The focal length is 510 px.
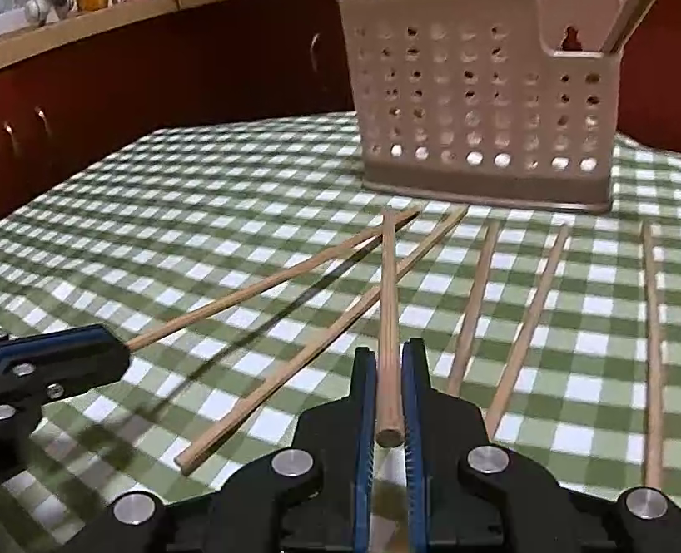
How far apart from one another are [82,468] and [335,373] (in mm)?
125

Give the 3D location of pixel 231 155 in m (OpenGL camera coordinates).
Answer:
(-0.112, 0.122, -0.505)

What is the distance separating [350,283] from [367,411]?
19.0 cm

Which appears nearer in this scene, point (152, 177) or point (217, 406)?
point (217, 406)

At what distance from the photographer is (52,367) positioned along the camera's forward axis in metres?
0.157

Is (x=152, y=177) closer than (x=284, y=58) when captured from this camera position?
Yes

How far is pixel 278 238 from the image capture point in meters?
0.341

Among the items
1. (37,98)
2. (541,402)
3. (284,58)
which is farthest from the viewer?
(284,58)

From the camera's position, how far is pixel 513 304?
245mm

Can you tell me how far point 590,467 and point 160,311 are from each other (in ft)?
0.777

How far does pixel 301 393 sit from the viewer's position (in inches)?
8.59

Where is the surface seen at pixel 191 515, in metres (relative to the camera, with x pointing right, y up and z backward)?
(-0.024, -0.038, -0.072)

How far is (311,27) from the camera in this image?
76.8 centimetres

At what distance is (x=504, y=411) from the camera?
19.2 centimetres

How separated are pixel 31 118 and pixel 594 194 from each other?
0.803 meters

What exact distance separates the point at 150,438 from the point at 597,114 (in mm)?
301

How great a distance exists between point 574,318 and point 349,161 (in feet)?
0.860

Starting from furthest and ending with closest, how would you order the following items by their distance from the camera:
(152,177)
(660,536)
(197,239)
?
(152,177) → (197,239) → (660,536)

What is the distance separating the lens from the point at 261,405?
21.6 centimetres

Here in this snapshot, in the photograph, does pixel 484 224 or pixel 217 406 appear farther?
pixel 484 224

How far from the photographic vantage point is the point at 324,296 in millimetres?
278

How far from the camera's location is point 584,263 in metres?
0.264

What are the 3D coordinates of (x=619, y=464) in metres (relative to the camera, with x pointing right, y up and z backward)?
(0.100, -0.071, -0.158)
